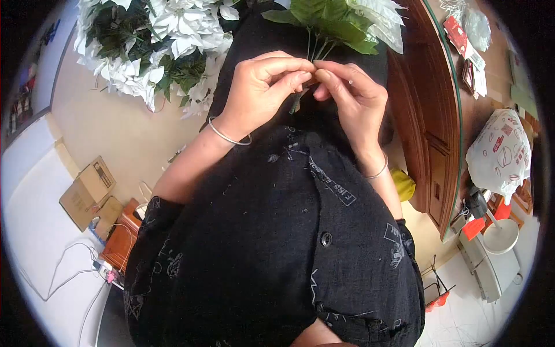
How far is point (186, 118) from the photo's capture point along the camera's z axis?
2.107ft

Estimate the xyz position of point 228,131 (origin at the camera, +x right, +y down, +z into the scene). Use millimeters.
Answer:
(-54, -53, 201)

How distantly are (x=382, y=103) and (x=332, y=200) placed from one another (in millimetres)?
130

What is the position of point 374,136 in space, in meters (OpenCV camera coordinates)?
(0.130, -0.052, 0.201)

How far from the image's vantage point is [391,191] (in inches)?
10.00

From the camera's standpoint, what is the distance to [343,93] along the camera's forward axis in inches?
7.10

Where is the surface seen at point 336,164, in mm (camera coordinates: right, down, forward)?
(76, -15, 209)

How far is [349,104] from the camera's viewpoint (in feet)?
0.597

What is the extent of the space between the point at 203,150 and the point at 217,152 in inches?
0.77

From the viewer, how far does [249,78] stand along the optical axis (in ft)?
0.531

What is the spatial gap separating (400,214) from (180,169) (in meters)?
0.393

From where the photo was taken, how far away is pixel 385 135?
0.652 m

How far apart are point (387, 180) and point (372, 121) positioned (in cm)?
11.6

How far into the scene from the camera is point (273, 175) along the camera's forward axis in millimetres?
176

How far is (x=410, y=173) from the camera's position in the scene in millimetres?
571

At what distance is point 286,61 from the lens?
0.163 meters
